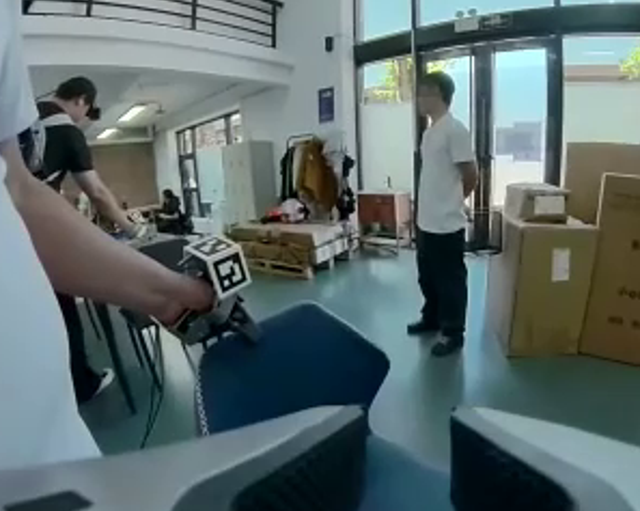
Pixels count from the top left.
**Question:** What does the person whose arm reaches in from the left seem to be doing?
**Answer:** Gripping or moving the blue chair

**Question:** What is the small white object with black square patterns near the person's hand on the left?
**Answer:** A cube with printed markers

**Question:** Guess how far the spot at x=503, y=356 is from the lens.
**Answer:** Close to 1692 mm.

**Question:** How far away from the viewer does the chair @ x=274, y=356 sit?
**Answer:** Somewhere near 663 mm.

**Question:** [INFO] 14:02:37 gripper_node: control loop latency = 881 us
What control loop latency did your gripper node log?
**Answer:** The logged control loop latency was 881 us.

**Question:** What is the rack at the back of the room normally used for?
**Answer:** Hanging clothes

